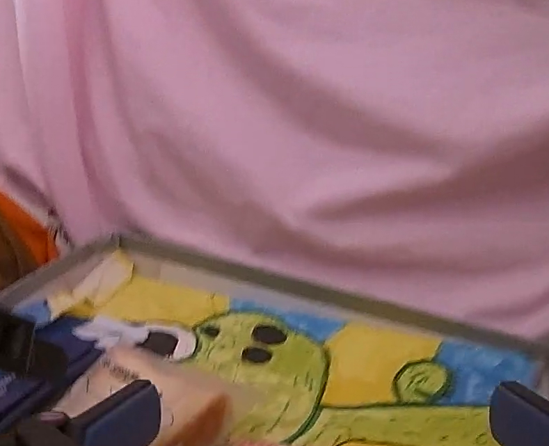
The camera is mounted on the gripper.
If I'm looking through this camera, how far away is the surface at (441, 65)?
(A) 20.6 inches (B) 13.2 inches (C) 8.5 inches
B
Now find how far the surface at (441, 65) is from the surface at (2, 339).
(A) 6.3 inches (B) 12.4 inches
B
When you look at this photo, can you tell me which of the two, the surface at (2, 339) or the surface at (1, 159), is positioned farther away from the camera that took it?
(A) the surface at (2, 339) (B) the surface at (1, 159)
B
